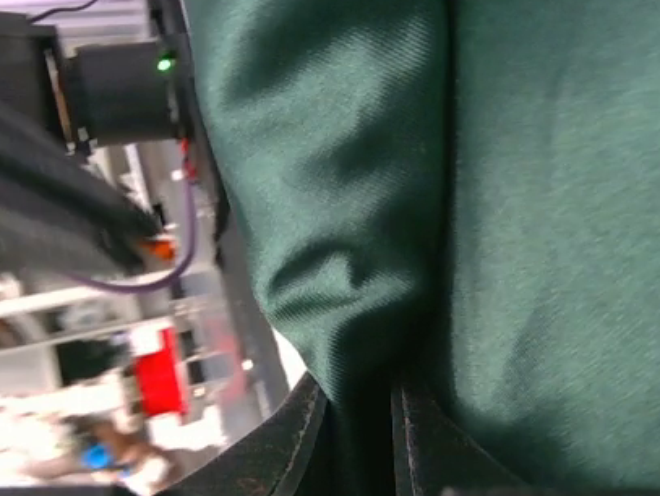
What's the 3D distance point [106, 312] to point [64, 177]? Measure in centimetres.
about 233.0 centimeters
What's the 3D distance point [581, 177] to point [383, 443]? Measure in centimetres.
about 6.8 centimeters
What's the 3D distance point [407, 323] to point [101, 354]? Measure in centimetres.
about 249.0 centimeters
what is distance of point [106, 312] to the camera
Measure in centimetres.
about 231.1 centimeters
